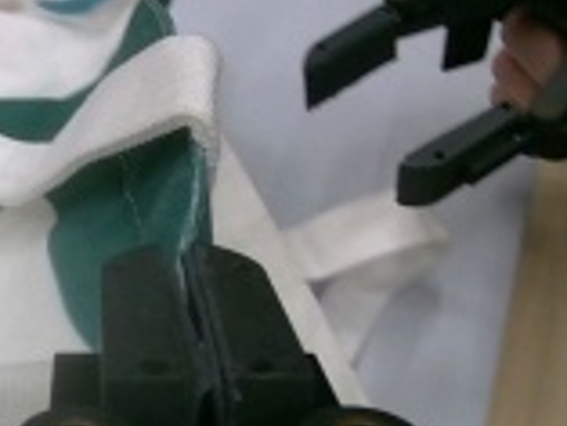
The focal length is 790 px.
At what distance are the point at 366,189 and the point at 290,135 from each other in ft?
0.151

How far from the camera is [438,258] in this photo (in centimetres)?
36.6

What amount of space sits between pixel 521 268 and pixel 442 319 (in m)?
0.075

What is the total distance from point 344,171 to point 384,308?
8.0cm

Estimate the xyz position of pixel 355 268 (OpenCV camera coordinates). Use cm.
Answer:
(2.6, 2.2, 31.9)

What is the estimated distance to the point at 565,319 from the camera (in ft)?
1.273

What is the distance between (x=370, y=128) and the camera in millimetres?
419

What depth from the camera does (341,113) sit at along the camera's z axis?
421 mm

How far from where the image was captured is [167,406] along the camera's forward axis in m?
0.077

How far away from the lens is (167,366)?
7.9 cm

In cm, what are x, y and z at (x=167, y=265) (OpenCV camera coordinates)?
(-1.6, 0.7, 10.9)

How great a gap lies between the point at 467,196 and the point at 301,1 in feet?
0.542

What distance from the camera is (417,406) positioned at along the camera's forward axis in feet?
1.011

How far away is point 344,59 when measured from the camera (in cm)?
28.5

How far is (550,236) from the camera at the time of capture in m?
0.422

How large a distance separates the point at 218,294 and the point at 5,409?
150 mm

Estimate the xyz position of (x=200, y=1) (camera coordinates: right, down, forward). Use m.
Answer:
(-0.050, -0.123, 0.465)

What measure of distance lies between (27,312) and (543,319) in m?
0.239
